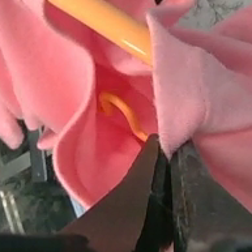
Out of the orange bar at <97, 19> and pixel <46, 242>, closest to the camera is pixel <46, 242>.
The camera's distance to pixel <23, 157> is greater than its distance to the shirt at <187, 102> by 422 mm.
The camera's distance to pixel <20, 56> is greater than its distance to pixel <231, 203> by 116 mm.
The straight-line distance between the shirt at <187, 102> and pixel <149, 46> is 38 mm.
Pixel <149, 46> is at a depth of 166 mm.
